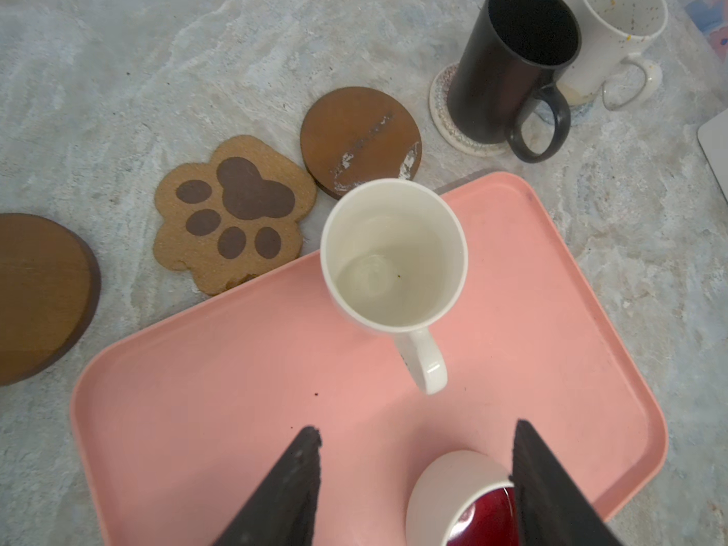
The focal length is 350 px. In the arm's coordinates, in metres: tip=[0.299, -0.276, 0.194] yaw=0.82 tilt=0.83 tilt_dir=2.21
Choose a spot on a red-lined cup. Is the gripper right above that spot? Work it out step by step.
Red-lined cup: at (459, 495)
Where the gripper would land: (366, 399)
Gap right in the picture ≈ 0.046 m
Gap up in the picture ≈ -0.041 m
Picture right, in the arm's axes = (cos(yaw), sin(yaw)) = (cos(0.82), sin(0.82)) = (0.682, 0.731)
Picture up, in the arm's axes = (-sin(yaw), cos(yaw)) = (-0.731, 0.682)
Move = gap right × picture right + gap up × picture up = 0.046 × (0.682, 0.731) + (-0.041) × (-0.731, 0.682) = (0.061, 0.006) m
New position = tip + move = (0.299, -0.276) + (0.061, 0.006) = (0.360, -0.270) m
Length of the move = √(0.061² + 0.006²) = 0.061 m
Lined up (within 0.02 m)? 0.061 ≥ 0.02, so no
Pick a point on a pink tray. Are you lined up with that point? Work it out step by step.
Pink tray: at (245, 382)
Where the gripper would land: (366, 399)
Gap right in the picture ≈ -0.085 m
Gap up in the picture ≈ 0.011 m
Picture right, in the arm's axes = (cos(yaw), sin(yaw)) = (cos(0.82), sin(0.82)) = (0.682, 0.731)
Picture up, in the arm's axes = (-sin(yaw), cos(yaw)) = (-0.731, 0.682)
Move = gap right × picture right + gap up × picture up = -0.085 × (0.682, 0.731) + 0.011 × (-0.731, 0.682) = (-0.066, -0.055) m
New position = tip + move = (0.299, -0.276) + (-0.066, -0.055) = (0.233, -0.331) m
Length of the move = √((-0.066)² + (-0.055)²) = 0.086 m
Lined up (within 0.02 m)? 0.086 ≥ 0.02, so no
